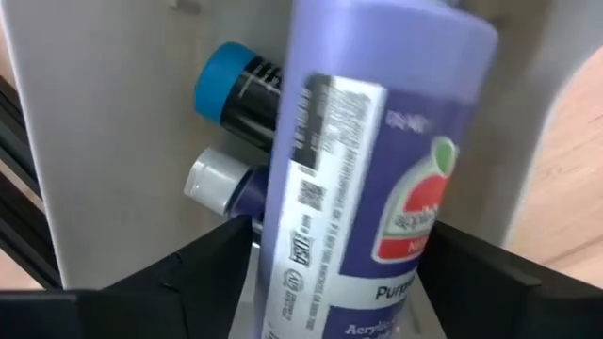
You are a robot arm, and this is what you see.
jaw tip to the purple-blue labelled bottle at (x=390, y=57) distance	0.067 m
